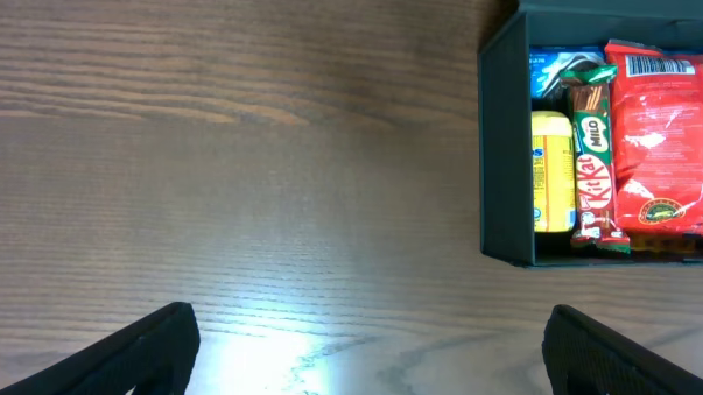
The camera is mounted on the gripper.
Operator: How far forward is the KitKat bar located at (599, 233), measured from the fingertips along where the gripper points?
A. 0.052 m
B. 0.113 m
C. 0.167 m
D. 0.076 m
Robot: C
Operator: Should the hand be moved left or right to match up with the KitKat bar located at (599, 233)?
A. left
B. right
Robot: B
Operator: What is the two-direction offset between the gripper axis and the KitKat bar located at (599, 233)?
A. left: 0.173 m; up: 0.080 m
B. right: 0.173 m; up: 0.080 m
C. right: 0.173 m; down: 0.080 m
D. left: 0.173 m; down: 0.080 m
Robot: C
